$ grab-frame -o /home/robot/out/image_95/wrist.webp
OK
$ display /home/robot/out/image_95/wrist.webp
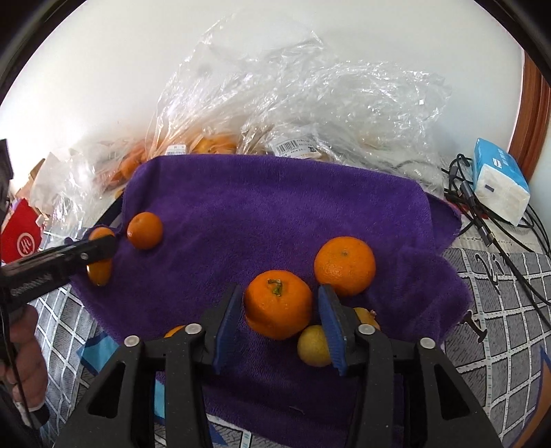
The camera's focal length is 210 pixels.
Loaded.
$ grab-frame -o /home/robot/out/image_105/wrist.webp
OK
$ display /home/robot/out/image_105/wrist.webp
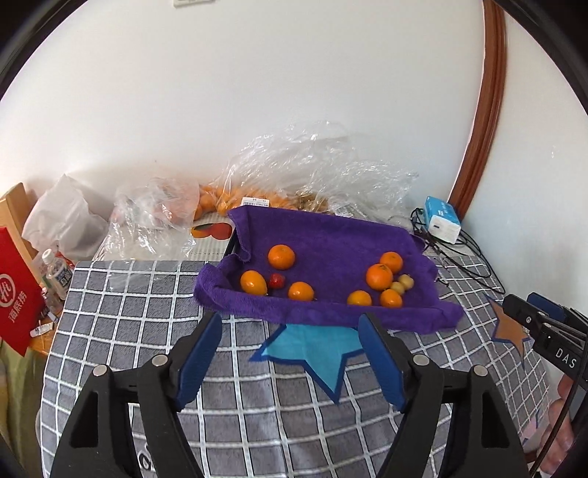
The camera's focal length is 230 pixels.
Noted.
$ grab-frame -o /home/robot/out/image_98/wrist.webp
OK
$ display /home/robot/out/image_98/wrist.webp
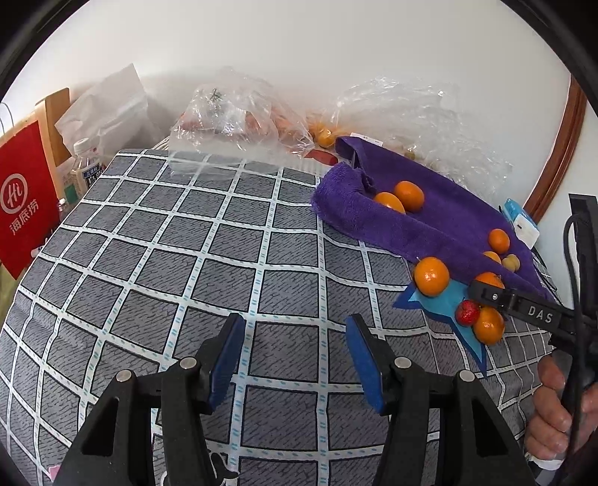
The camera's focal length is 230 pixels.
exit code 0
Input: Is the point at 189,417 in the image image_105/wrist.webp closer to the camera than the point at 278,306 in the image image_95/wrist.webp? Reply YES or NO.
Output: NO
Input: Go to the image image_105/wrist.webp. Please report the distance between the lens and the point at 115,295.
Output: about 26.0 centimetres
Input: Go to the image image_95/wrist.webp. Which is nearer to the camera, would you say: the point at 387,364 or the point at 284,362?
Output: the point at 387,364
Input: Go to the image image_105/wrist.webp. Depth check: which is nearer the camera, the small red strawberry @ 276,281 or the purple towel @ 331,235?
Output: the small red strawberry
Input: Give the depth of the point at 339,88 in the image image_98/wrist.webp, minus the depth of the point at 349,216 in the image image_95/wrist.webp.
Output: 17.2 centimetres
